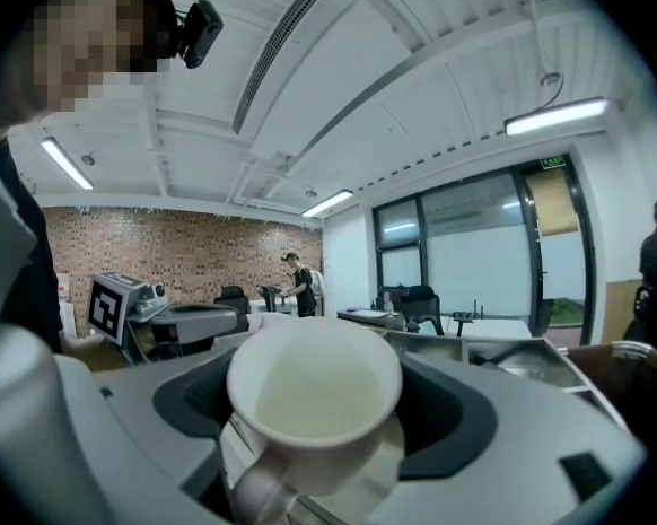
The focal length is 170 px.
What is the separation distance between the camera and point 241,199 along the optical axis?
2.638m

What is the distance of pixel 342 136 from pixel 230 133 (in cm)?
136.2

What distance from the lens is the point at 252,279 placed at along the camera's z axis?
3.155 metres

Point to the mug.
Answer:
(312, 391)

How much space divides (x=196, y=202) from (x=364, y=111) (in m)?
3.000

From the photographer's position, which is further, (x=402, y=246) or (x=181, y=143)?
(x=402, y=246)

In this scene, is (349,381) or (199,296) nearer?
(349,381)

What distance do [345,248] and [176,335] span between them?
3.521m

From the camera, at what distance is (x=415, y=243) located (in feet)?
9.290

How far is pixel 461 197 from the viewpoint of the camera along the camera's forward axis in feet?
7.465

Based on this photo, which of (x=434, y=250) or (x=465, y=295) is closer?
(x=465, y=295)

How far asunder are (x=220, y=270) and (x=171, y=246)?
99.2 centimetres

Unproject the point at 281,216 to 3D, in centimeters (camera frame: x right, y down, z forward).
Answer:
(-99.6, -99.7, 350.4)

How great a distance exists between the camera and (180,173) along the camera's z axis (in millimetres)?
2004

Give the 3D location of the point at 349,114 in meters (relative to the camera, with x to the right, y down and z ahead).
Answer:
(0.212, -1.393, 1.319)

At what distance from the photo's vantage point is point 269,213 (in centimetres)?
333.2

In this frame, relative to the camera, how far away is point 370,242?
331.3 centimetres

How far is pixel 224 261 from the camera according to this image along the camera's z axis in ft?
9.347
